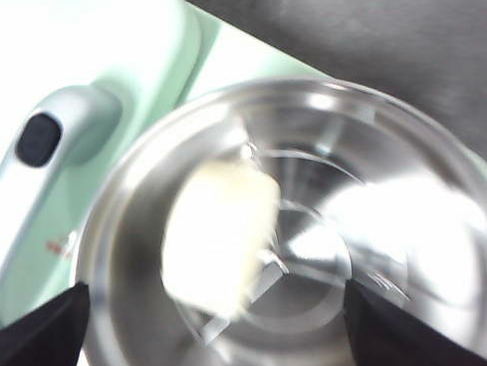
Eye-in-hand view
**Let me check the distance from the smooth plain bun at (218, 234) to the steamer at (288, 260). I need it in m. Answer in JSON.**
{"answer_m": 0.044}

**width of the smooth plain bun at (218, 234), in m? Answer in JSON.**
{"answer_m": 0.044}

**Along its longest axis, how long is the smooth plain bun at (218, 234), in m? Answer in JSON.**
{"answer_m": 0.066}

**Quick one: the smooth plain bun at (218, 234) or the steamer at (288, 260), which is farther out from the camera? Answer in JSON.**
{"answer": "steamer"}

